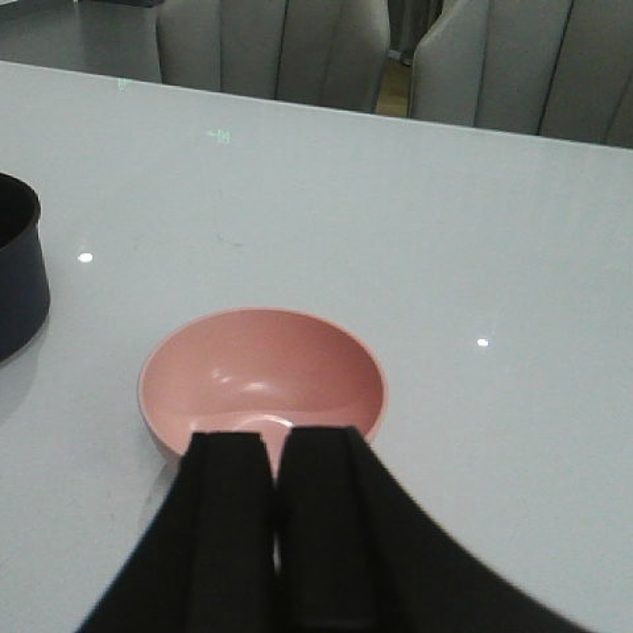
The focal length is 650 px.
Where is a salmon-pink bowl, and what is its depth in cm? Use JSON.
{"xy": [256, 369], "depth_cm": 40.9}
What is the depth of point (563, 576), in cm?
32.3
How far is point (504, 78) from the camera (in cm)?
111.2
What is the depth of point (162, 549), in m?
0.082
